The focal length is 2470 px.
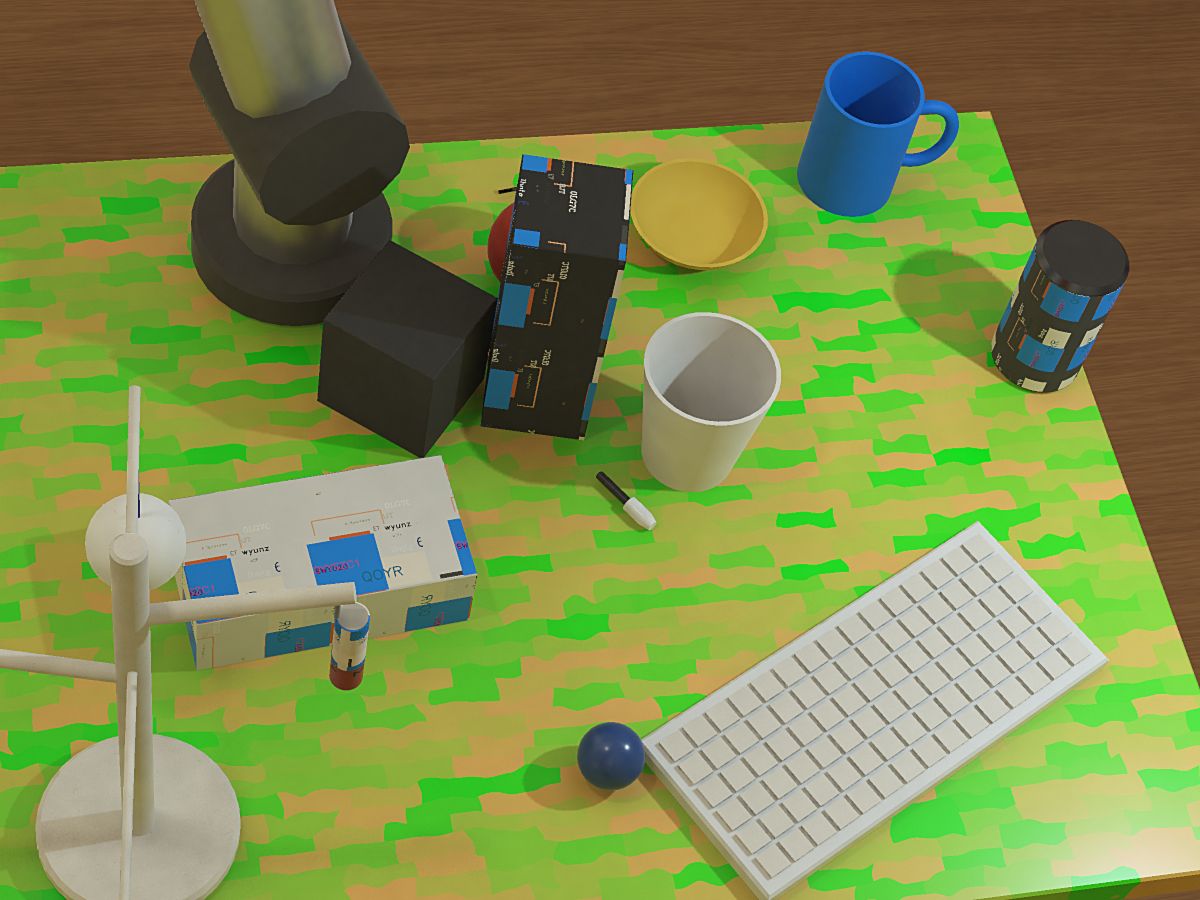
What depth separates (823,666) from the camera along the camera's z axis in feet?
5.244

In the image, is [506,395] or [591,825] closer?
[591,825]

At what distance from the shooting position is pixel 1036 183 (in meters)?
3.090

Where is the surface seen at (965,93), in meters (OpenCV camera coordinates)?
(0.468, -0.457, 3.160)

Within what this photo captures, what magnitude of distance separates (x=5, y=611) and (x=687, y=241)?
561 millimetres

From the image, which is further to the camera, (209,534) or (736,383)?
(736,383)

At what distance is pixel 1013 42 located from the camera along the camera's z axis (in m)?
3.223

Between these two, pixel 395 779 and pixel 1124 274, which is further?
pixel 1124 274

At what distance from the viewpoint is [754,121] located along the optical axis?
10.112ft

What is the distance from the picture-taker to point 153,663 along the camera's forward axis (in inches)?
60.96

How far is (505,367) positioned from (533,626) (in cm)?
17.2

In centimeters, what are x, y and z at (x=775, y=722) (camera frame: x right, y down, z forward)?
(11.2, 17.3, 156.7)

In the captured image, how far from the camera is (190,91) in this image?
298.2cm

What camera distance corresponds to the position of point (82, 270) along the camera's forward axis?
1710 millimetres

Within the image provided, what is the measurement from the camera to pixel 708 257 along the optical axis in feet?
5.870

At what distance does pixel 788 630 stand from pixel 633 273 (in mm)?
305

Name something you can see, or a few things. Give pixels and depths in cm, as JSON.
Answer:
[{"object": "cup", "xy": [705, 387], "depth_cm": 168.6}, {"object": "keyboard", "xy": [869, 710], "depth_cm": 158.1}]

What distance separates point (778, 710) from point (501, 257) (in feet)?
1.234
